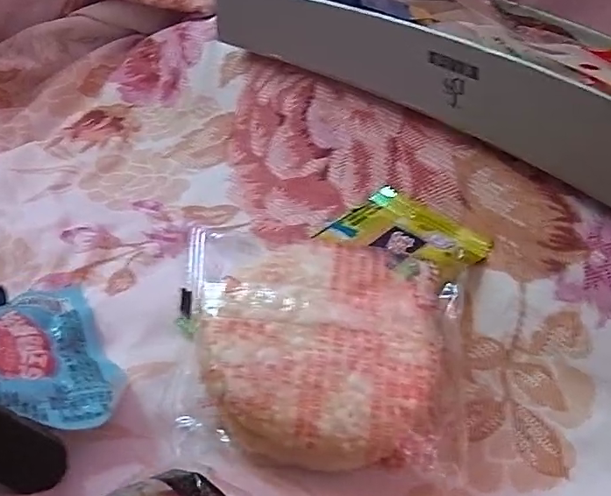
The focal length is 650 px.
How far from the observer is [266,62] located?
34.2 cm

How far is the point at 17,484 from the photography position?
0.475ft

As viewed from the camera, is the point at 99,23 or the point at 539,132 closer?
the point at 539,132

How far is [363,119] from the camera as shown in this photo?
289 millimetres

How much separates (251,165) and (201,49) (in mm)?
112

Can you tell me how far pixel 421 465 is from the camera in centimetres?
17.2

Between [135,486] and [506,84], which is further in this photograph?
[506,84]

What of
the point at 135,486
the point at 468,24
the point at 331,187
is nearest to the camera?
the point at 135,486

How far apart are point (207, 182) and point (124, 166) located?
5.7 cm

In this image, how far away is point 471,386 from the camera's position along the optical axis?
0.21m

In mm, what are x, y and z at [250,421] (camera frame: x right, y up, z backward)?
(-15, -46, -169)

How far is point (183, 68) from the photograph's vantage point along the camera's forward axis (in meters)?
0.39

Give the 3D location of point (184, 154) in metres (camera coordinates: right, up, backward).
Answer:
(-0.063, 0.052, -0.345)

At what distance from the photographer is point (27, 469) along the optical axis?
146 mm

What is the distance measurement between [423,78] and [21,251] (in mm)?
180

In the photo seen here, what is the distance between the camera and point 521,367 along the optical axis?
0.21m

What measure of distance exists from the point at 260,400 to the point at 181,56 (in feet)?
0.94

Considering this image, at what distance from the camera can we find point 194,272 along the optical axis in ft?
0.85

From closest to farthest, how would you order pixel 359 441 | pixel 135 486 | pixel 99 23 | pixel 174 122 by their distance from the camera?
pixel 135 486
pixel 359 441
pixel 174 122
pixel 99 23

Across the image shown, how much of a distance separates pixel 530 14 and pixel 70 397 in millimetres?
434

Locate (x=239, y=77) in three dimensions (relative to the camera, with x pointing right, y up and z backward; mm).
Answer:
(-33, 95, -351)

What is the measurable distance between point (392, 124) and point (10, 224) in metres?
0.17

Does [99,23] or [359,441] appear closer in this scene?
[359,441]
